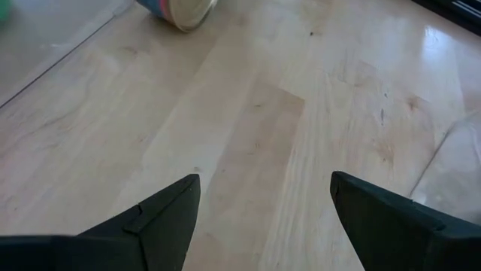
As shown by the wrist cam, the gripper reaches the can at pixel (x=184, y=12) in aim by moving up.
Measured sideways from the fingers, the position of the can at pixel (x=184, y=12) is 0.06 m to the left.
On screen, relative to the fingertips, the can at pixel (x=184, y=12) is higher.
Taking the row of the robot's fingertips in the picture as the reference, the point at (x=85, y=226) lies below it.
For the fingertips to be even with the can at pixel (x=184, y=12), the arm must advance 0.13 m.
